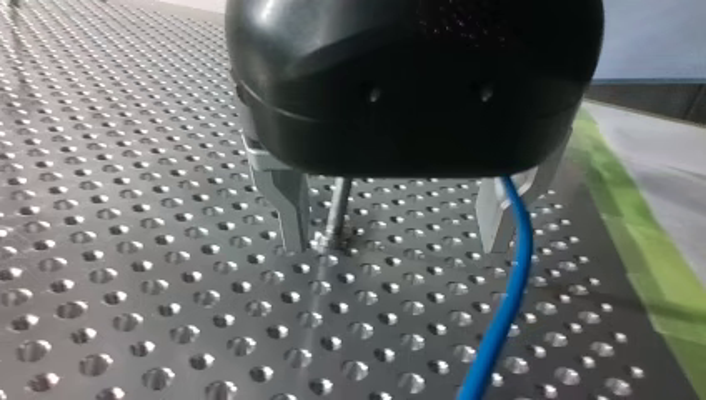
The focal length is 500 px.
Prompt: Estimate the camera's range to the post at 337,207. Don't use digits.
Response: two hundred thirty-three millimetres

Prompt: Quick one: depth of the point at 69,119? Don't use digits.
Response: three hundred seven millimetres

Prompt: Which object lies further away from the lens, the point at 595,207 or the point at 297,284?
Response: the point at 595,207

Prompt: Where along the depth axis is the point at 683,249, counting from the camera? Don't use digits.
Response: three hundred seven millimetres

